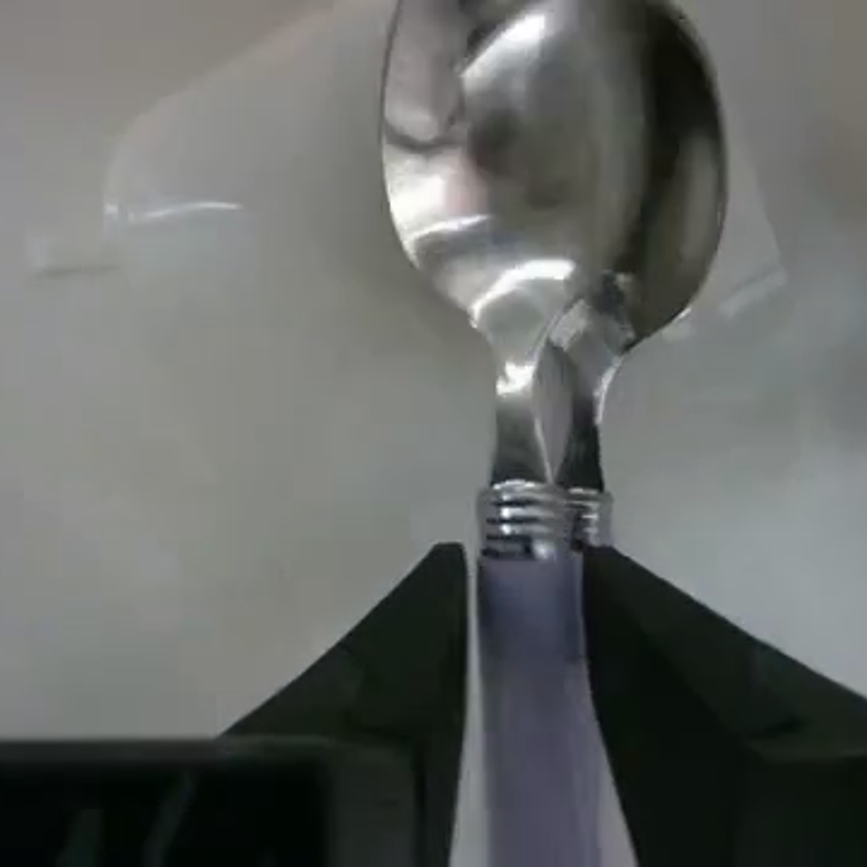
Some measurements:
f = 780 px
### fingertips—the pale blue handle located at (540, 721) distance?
21 millimetres

